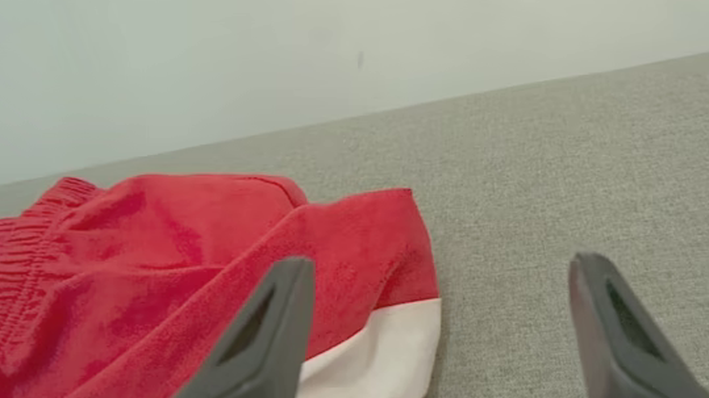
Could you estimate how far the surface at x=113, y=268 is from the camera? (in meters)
The surface at x=113, y=268 sits about 0.209m away.
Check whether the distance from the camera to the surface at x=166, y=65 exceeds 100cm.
nope
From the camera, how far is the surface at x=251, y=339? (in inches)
I'd estimate 3.6in.
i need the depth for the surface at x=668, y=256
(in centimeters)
It's about 24.6cm away.
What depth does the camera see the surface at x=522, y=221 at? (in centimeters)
I'd estimate 29.5cm.
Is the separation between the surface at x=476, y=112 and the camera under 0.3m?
nope
